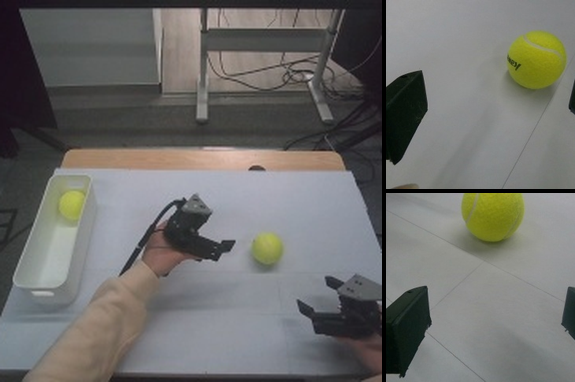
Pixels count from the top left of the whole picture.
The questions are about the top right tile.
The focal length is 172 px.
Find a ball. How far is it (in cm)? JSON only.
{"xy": [536, 59], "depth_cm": 17.1}
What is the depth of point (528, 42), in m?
0.176
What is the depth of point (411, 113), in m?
0.082
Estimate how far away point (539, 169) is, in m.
0.168
